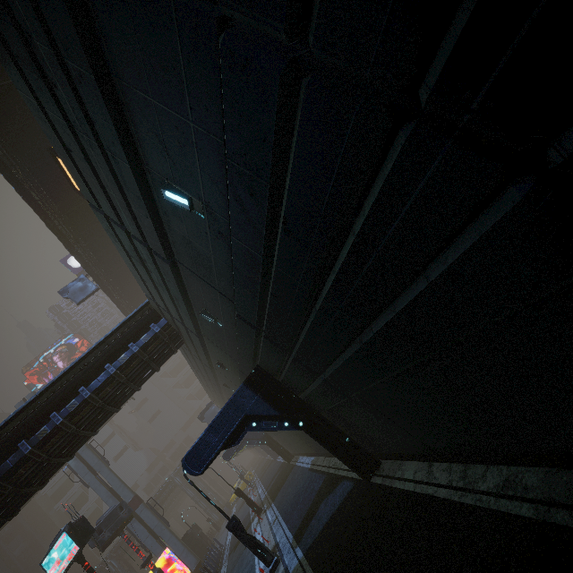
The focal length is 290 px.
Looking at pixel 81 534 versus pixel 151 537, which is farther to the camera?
pixel 151 537

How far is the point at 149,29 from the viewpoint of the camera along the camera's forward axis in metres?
3.23

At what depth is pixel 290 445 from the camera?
22.6 m

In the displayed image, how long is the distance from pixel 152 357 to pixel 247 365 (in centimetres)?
665

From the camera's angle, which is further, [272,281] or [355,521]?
[355,521]

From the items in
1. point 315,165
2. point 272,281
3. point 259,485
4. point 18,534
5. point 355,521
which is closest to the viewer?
point 315,165

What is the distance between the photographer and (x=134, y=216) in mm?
7320

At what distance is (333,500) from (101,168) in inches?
497

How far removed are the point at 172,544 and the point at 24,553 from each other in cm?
7755

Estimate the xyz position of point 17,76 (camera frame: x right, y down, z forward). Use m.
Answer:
(-5.33, -4.16, 5.67)

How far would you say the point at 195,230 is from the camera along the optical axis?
6105 mm

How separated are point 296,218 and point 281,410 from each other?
748 cm

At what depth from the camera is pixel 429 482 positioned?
20.5ft

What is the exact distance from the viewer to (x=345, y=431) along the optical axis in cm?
999

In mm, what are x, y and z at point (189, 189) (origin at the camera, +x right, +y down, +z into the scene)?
(-1728, -1728, 5098)

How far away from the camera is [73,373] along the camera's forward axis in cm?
1348

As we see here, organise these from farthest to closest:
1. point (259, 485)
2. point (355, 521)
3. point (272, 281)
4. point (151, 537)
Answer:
1. point (259, 485)
2. point (151, 537)
3. point (355, 521)
4. point (272, 281)

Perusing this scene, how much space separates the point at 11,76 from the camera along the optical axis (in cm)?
586

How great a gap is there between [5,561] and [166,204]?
10974 centimetres

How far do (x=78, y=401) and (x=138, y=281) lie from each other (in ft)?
19.8

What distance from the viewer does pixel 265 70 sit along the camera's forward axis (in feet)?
8.23

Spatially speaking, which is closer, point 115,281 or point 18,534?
point 115,281

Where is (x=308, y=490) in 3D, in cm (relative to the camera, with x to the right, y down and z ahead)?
(109, 1011, 1422)
